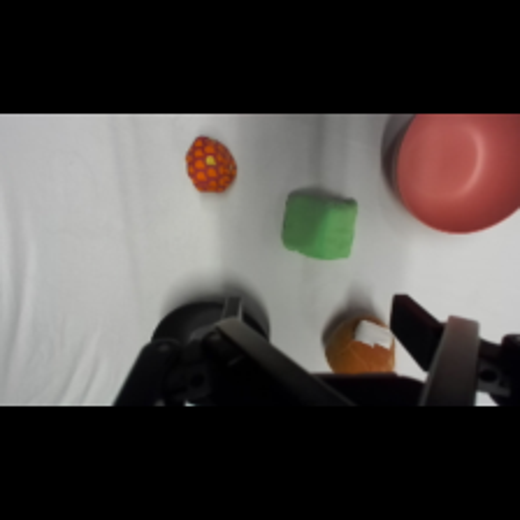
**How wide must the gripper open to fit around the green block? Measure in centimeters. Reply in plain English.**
From the image, the width of the green block is estimated at 9.8 centimetres.

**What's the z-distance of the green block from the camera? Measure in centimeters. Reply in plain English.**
From the viewpoint of this photo, the green block is 37.5 centimetres away.

